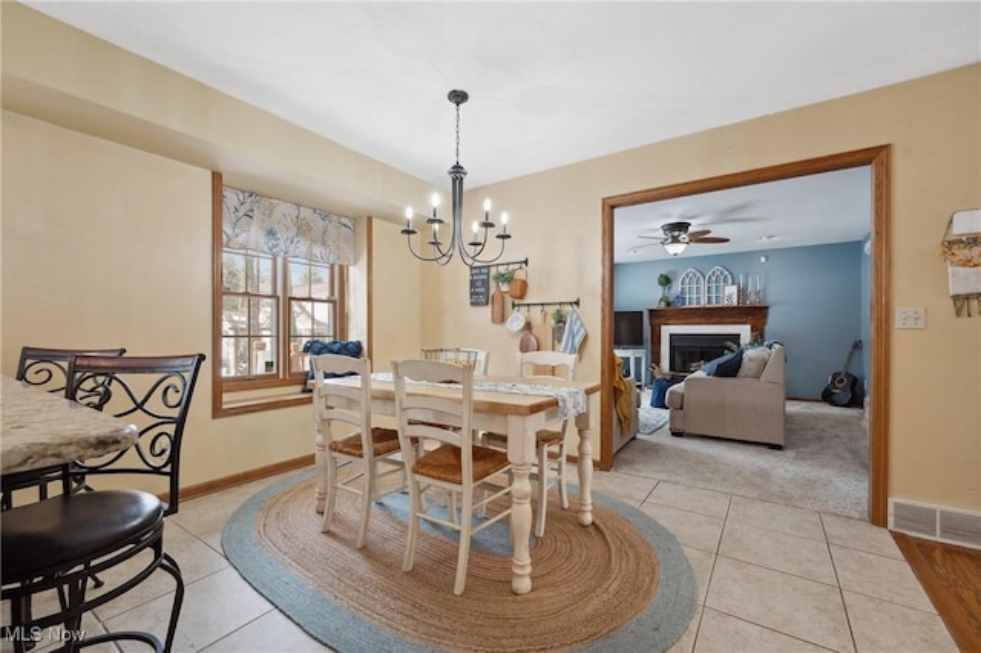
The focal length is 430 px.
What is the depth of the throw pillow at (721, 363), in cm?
425.8
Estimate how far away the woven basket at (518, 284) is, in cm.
375.2
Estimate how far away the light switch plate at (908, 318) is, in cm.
234.4
